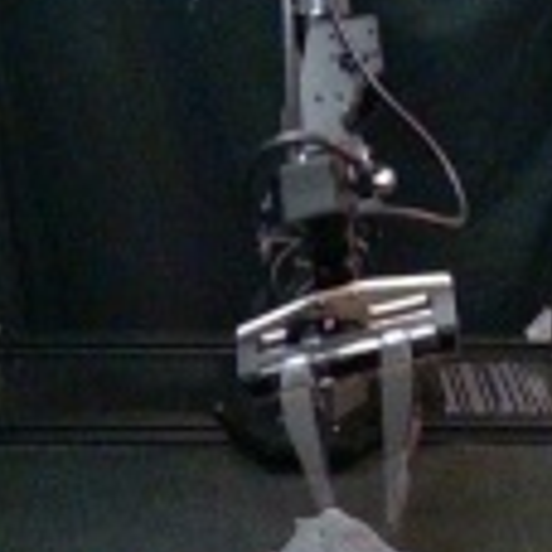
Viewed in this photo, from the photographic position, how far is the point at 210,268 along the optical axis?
1121 millimetres

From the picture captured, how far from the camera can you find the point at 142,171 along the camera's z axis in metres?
1.093

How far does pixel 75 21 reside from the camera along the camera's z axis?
1.050 m

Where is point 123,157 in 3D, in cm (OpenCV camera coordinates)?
(-21.3, -12.2, 109.0)

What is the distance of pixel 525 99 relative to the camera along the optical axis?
41.85 inches

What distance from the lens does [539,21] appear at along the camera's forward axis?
3.394 ft

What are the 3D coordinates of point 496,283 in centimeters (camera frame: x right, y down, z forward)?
(32.4, 0.9, 110.9)

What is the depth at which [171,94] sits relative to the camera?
41.98 inches

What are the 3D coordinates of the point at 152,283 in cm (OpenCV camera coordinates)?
(-18.1, 1.0, 113.1)

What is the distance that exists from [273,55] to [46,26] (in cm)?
30.5

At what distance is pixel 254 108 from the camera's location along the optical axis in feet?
3.495

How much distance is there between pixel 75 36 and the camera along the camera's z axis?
1.054m

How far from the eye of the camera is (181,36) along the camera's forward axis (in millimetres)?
1050
